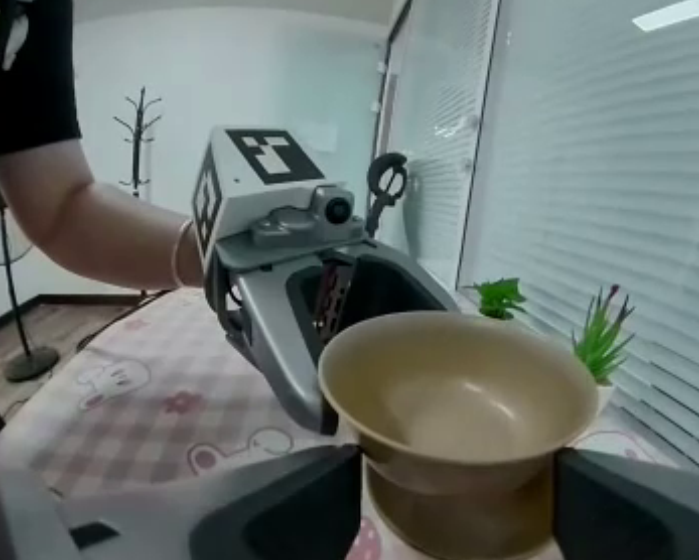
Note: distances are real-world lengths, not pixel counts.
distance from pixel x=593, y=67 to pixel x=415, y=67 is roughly 45 inches
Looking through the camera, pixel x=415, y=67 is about 48 inches away.
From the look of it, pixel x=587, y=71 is 12 inches from the camera.
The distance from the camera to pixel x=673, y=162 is 7 inches.
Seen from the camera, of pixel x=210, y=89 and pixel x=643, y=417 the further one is pixel x=210, y=89.
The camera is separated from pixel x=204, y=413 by 10 inches.
